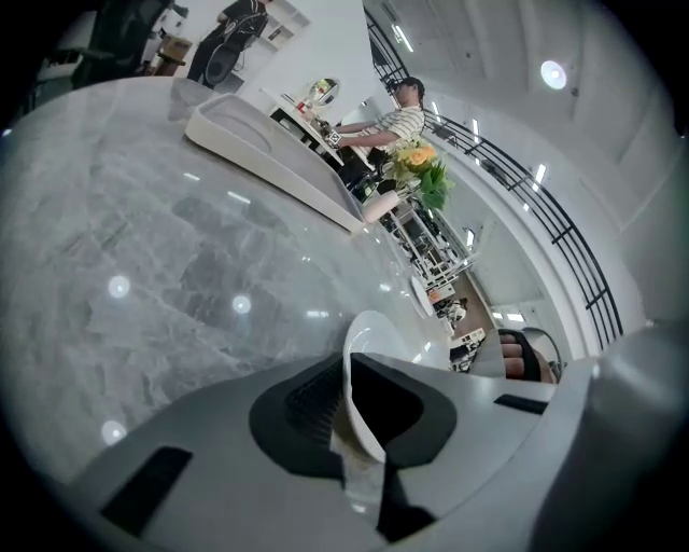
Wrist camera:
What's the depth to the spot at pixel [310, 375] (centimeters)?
7.7cm
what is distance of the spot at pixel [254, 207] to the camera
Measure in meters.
0.131m
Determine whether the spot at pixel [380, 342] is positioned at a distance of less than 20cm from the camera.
yep
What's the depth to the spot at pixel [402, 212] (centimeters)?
353.0cm
